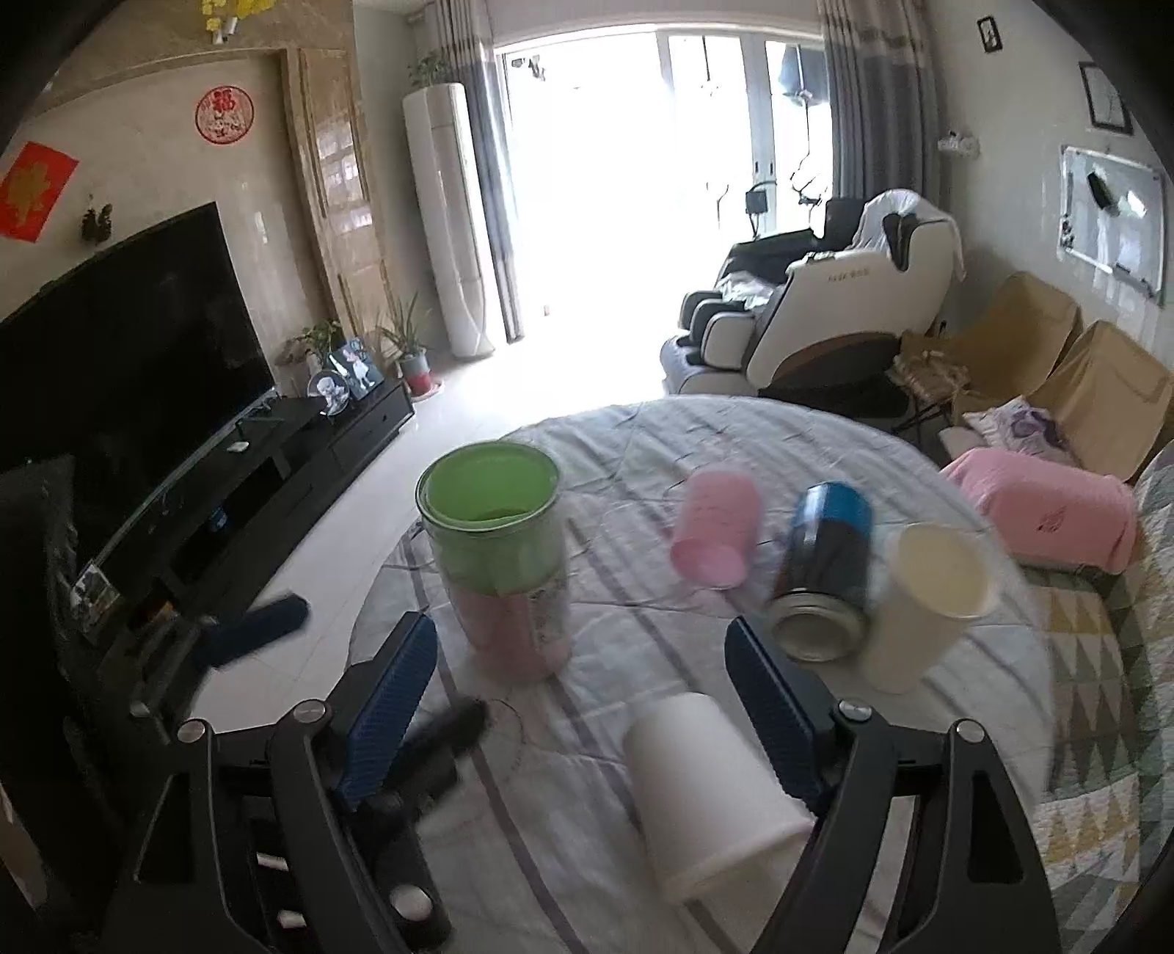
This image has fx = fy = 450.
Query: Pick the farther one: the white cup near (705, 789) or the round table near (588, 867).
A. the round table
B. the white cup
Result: A
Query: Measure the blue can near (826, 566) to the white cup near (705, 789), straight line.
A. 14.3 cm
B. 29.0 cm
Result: A
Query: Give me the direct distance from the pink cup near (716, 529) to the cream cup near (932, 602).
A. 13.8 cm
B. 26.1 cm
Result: A
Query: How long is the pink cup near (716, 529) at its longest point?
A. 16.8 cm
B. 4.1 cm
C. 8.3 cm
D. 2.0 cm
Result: C
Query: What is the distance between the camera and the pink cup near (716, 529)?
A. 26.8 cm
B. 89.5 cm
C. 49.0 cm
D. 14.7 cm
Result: A
